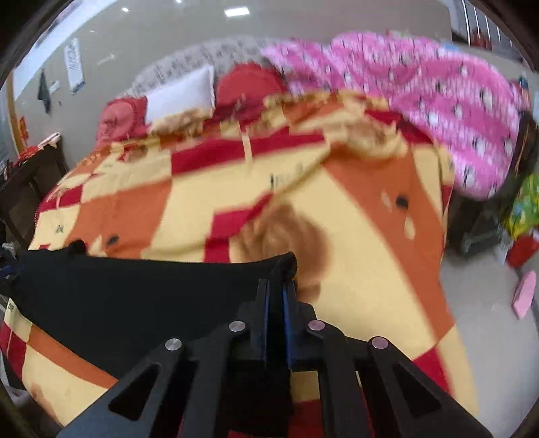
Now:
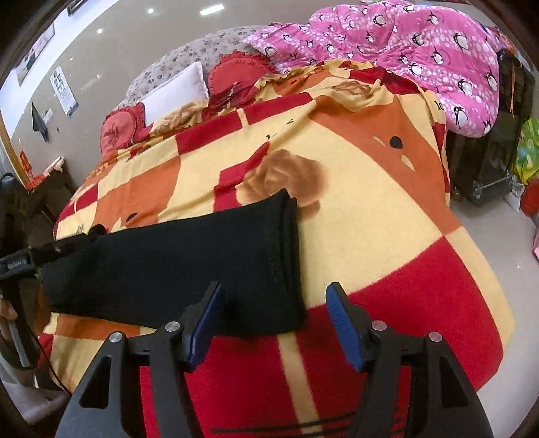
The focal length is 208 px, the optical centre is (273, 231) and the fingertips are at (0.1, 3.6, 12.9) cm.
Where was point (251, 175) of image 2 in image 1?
[249, 230]
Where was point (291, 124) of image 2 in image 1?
[300, 171]
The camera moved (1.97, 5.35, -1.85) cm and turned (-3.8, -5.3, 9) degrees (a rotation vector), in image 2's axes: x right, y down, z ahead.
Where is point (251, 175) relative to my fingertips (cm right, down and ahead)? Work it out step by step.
In image 1: (249, 230)
Lens distortion: small
Corrected for the turn = (249, 230) rotated by (3.8, 5.3, -9) degrees = (267, 219)
Shift in y = 219 - 175 = 44 px
Pixels from centre = 219 - 231 = -12 px
Depth = (focal length * move down - pixels from centre * move ahead) / shift = (208 * 5.35 - (-12) * (-1.85)) / 44 = (1112.8 - 22.2) / 44 = 1090.6 / 44 = 24.8 cm
Right of the camera ~ -2.6 cm
Down from the camera ~ -6.9 cm
From the fingertips = (right, down, depth) - fingertips = (-2.6, -6.9, 24.8) - (0.1, 3.6, 12.9) = (-2.7, -10.5, 11.9) cm
Is that point where the fingertips would close? no
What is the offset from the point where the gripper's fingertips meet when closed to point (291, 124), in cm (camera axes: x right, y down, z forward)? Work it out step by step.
In image 1: (300, 171)
Lens distortion: too large to triangulate
Estimated depth ~ 27.5 cm
Right of the camera ~ 2.7 cm
Down from the camera ~ -15.6 cm
From the fingertips = (right, down, depth) - fingertips = (2.7, -15.6, 27.5) - (0.1, 3.6, 12.9) = (2.6, -19.2, 14.6) cm
Is that point where the fingertips would close? no
